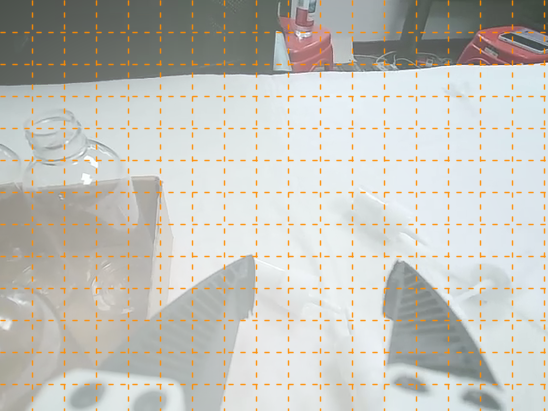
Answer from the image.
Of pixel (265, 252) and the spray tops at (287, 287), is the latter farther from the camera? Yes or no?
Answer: no
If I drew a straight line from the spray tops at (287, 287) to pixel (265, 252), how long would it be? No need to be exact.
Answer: roughly 4 cm
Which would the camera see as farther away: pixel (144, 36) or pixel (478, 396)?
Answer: pixel (144, 36)
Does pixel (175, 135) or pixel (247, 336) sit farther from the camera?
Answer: pixel (175, 135)
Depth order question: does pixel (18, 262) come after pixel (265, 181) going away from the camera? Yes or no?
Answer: no
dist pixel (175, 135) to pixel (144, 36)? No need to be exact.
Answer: roughly 26 cm
